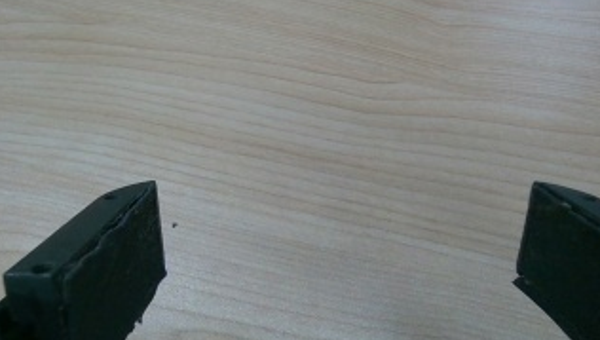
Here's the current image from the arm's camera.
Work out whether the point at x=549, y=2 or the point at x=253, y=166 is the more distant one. the point at x=549, y=2
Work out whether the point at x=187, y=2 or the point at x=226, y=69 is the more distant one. the point at x=187, y=2
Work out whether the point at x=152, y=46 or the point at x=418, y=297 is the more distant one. the point at x=152, y=46
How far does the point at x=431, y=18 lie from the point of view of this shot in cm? 21.2 centimetres
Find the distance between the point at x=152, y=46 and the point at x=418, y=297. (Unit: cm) 16.7 centimetres
